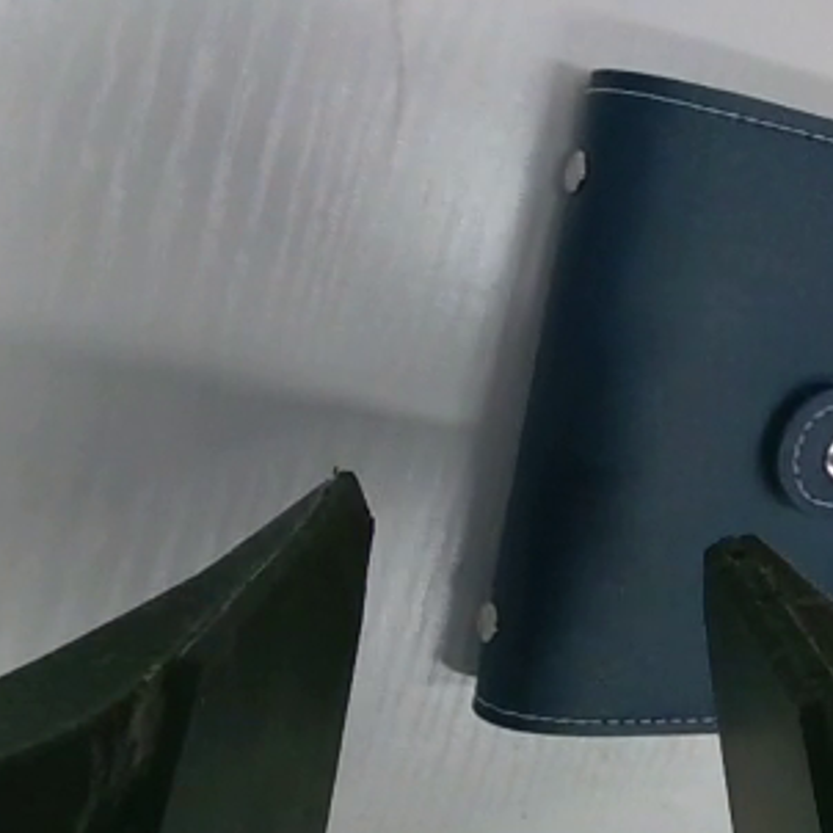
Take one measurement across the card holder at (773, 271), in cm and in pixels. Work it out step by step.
True span ≈ 10.3 cm
Edges: (674, 731), (805, 113)
Span in pixels = √((805 − 674)² + (731 − 113)²) = 632 px
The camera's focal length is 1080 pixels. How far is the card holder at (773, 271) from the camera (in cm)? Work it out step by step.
Depth = focal length × true span / span in pixels = 1080 × 10.3 / 632 = 17.6 cm
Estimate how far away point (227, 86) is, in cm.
14.9
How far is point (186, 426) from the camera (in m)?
0.158
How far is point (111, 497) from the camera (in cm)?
15.6
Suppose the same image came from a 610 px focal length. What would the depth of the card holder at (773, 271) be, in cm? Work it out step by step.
Depth = focal length × true span / span in pixels = 610 × 10.3 / 632 = 9.9 cm
